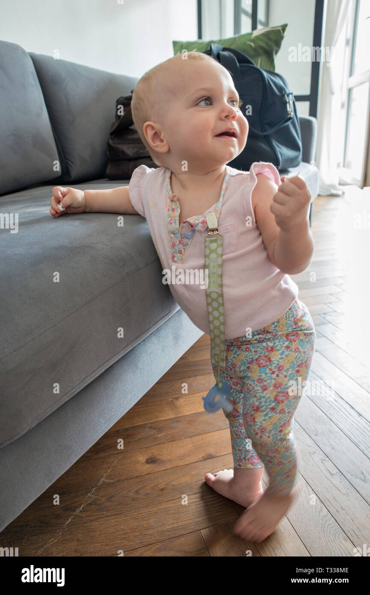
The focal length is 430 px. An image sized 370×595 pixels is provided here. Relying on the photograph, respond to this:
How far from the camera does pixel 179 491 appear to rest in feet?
2.83

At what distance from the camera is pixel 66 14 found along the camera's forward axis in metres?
1.85

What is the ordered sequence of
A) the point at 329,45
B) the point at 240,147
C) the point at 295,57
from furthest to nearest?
the point at 329,45 > the point at 295,57 > the point at 240,147

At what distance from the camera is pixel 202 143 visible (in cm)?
68

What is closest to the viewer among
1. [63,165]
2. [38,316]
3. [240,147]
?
[38,316]

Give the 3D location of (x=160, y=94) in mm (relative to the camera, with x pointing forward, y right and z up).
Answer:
(692, -39, 326)

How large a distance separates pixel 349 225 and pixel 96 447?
2.35 meters

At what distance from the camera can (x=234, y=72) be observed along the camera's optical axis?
1.45m

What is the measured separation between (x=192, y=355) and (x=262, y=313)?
670 millimetres

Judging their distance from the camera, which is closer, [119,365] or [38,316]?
[38,316]

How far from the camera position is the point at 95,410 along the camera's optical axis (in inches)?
30.2

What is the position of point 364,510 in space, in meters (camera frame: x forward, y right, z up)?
(0.78, 0.33, -0.39)

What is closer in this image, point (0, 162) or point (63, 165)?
point (0, 162)

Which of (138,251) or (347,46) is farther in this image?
(347,46)

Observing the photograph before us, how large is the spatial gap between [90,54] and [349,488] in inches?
81.8

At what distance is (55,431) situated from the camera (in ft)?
2.23

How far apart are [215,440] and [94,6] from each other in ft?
6.60

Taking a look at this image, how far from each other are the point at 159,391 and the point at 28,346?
0.66 m

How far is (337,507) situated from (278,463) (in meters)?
0.18

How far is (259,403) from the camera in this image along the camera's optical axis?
0.71 metres

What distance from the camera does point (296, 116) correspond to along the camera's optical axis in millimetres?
1662

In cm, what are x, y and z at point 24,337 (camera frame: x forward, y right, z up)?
(57, -21, -5)

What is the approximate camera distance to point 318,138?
3902mm
